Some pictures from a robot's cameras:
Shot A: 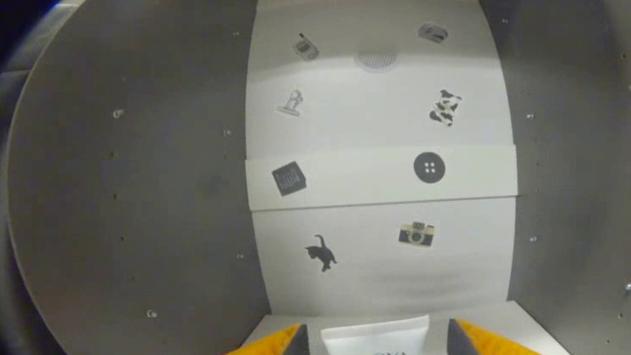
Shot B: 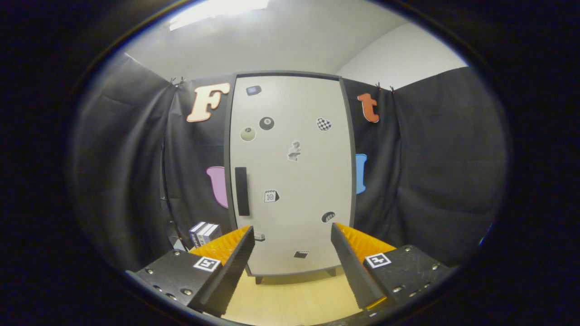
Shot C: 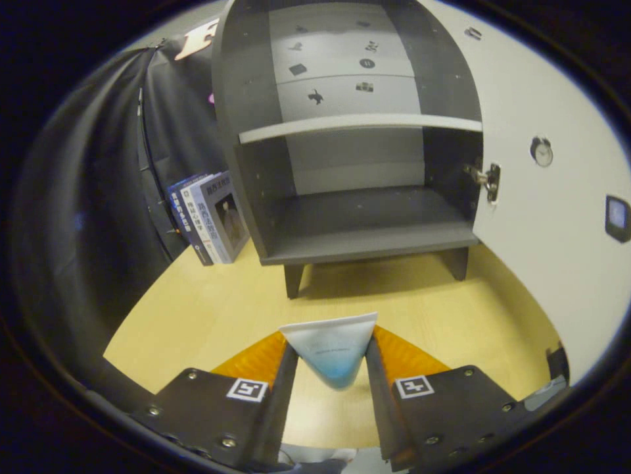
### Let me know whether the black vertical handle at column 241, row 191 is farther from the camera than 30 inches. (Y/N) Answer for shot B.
N

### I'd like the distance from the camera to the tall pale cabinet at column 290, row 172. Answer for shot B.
15.7 inches

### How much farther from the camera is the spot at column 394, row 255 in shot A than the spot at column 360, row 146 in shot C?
3.0 inches

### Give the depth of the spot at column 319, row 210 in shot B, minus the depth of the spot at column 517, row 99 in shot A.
5.8 inches

